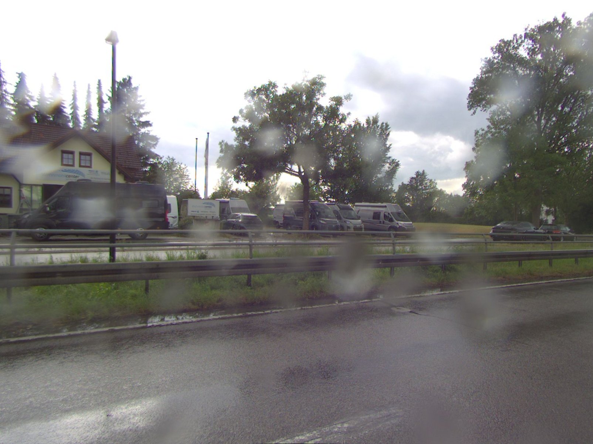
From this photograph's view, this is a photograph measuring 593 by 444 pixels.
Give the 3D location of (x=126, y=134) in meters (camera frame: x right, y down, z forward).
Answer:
(-15.71, -7.83, 33.92)

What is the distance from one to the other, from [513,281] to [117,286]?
9529 millimetres

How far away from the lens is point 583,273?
1175 cm

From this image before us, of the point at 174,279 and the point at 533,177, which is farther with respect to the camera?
the point at 533,177

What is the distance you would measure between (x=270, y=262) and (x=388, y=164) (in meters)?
36.4

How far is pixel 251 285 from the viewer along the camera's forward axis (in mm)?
7872

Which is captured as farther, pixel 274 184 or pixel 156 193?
pixel 274 184

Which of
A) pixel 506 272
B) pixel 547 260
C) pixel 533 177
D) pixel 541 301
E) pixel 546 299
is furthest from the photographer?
pixel 533 177

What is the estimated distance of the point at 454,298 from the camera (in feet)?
32.7

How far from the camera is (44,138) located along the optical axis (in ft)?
95.1

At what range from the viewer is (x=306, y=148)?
2207 cm

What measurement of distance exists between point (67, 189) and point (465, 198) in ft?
130

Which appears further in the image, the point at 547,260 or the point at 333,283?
the point at 547,260

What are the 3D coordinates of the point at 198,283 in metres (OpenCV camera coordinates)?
(-2.04, 1.23, 7.66)

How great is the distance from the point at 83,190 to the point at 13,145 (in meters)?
15.5

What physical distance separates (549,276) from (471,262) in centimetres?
241

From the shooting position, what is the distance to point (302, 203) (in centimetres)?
2410

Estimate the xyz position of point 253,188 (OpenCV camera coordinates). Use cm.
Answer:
(-742, -562, 6311)

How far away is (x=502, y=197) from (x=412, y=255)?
117ft

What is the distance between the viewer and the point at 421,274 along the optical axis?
9.64 m

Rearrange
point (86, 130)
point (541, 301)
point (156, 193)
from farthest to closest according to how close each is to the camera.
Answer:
point (86, 130) → point (156, 193) → point (541, 301)

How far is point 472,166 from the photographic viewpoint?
3998 cm

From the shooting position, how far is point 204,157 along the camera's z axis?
24.0 meters
